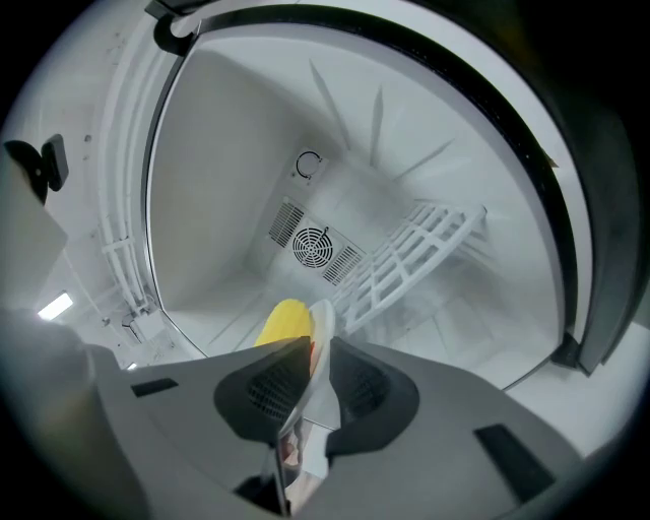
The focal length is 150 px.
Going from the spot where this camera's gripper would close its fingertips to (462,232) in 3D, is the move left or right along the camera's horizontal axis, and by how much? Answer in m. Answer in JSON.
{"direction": "right", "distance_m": 0.099}

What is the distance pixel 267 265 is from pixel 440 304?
37.3 centimetres

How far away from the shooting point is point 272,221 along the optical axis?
30.4 cm

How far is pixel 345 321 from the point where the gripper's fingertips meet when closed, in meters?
0.055

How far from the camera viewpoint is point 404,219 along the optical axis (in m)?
0.206

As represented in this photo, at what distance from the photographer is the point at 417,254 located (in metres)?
0.116

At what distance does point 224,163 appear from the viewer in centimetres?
15.3

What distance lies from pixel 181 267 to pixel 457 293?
46.7 centimetres

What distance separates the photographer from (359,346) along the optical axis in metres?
0.088

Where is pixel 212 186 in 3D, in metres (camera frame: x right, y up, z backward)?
(-0.138, 0.096, -0.162)

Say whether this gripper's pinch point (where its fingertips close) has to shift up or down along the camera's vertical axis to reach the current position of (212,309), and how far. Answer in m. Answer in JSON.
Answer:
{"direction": "down", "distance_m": 0.043}

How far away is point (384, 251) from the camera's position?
0.643ft

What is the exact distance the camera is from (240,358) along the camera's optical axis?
6.7cm

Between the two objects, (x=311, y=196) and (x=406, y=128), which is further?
(x=311, y=196)

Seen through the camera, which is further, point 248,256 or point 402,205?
point 248,256

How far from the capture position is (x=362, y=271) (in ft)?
0.737

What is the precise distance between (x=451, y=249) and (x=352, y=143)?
15.9cm

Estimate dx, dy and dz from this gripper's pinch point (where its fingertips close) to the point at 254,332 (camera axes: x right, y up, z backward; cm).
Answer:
(-12.7, -9.3, -17.6)

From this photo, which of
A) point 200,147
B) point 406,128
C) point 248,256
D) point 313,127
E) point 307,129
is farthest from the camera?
point 248,256

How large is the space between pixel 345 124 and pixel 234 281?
36.5 cm

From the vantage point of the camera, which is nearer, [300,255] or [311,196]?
[311,196]

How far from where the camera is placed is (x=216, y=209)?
19.7cm

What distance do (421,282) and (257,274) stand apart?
1.223 ft

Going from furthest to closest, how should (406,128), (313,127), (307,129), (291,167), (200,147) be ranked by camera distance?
1. (291,167)
2. (307,129)
3. (313,127)
4. (200,147)
5. (406,128)

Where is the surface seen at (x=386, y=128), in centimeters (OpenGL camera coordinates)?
(4.4, 8.8, -7.8)

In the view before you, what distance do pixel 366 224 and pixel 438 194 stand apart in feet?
0.490

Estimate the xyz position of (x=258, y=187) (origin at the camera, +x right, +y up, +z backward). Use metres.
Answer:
(-0.108, 0.129, -0.244)
